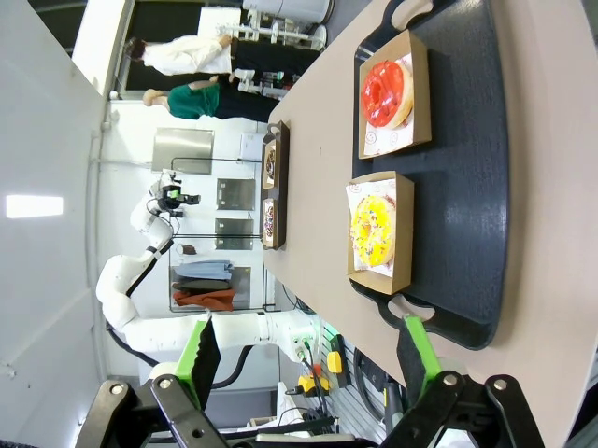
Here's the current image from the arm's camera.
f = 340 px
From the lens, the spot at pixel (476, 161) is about 291 mm away.
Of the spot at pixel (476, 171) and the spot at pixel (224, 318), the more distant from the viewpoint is the spot at pixel (224, 318).
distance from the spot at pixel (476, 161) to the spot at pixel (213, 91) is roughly 2845 mm
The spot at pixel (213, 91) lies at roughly 2711 mm from the camera.
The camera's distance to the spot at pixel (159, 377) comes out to 92 mm.
